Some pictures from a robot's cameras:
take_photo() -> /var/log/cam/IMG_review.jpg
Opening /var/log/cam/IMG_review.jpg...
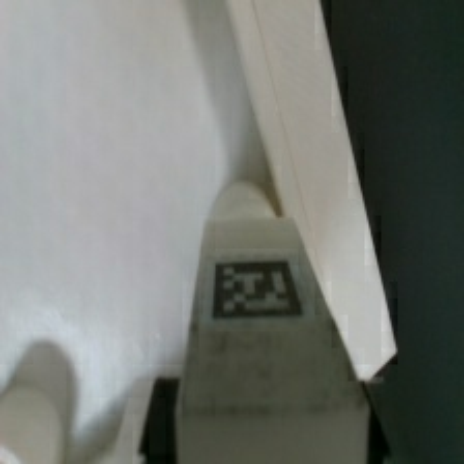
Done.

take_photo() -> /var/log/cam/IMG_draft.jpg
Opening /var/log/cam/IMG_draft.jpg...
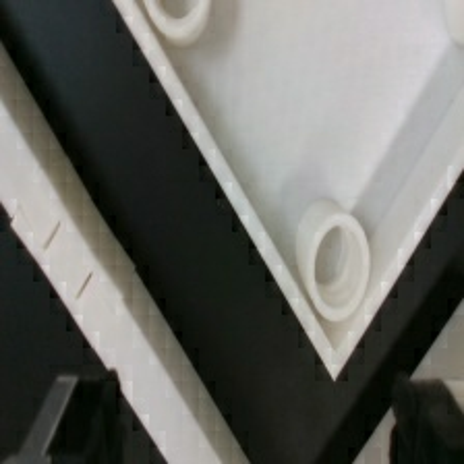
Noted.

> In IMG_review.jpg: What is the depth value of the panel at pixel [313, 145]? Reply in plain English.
The distance from the camera to the panel at pixel [313, 145] is 0.116 meters.
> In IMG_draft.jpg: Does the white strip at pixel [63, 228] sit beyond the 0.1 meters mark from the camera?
yes
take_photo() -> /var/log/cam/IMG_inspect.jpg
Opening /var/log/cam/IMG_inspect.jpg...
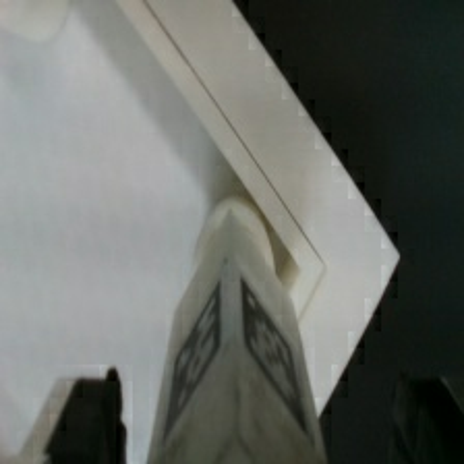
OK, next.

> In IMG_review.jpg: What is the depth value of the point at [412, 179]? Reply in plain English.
The camera is separated from the point at [412, 179] by 0.150 meters.
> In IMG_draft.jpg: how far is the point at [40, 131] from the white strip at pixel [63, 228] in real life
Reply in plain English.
The segment joining the white strip at pixel [63, 228] and the point at [40, 131] has a length of 0.033 meters.
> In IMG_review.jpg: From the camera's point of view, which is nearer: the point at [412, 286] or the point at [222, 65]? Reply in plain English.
Of the point at [412, 286] and the point at [222, 65], the lower depth value goes to the point at [222, 65].
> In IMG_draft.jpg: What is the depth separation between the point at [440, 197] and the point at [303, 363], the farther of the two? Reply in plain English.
The point at [303, 363] is more remote from the camera than the point at [440, 197] by 0.036 meters.
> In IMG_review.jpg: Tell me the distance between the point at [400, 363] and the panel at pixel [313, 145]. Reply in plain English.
The straight-line distance between the point at [400, 363] and the panel at pixel [313, 145] is 0.089 meters.
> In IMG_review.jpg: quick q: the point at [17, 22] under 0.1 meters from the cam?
no
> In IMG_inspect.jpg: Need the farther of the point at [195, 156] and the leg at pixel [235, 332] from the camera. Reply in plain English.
Of the point at [195, 156] and the leg at pixel [235, 332], the one farther from the camera is the point at [195, 156].
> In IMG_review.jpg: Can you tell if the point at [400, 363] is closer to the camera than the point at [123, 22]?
no
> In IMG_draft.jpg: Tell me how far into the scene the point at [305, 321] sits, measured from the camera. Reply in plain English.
From the lens, the point at [305, 321] is about 0.170 meters away.
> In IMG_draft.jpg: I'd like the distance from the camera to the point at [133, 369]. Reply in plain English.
The camera is separated from the point at [133, 369] by 0.170 meters.
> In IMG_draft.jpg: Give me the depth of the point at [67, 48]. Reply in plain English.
The camera is separated from the point at [67, 48] by 0.172 meters.
